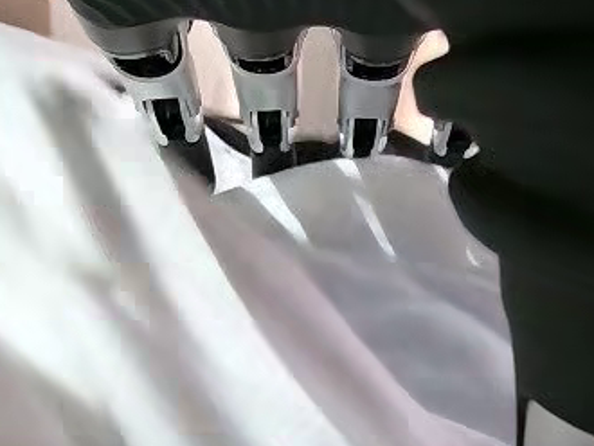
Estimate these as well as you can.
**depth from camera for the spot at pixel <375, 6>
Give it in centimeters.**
7.4

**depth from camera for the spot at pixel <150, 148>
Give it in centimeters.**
8.5

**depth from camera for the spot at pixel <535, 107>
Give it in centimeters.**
5.4

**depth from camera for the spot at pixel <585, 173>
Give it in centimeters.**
5.3

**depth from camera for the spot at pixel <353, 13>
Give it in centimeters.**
7.6

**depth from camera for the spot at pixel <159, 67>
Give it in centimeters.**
11.6

